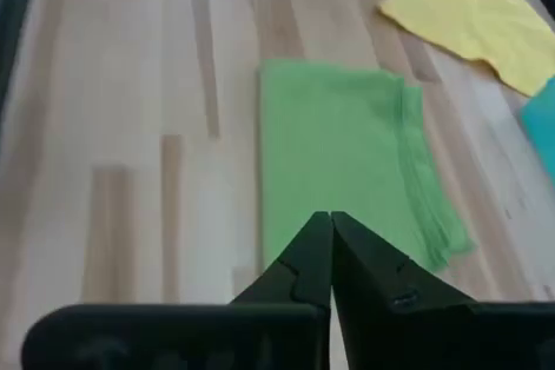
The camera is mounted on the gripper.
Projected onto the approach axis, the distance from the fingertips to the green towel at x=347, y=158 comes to 0.212m.
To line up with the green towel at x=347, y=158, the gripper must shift right.
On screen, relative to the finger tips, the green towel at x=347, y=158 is higher.
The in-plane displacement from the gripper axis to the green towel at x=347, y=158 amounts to 0.036m to the right and 0.058m down.
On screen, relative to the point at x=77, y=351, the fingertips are higher.
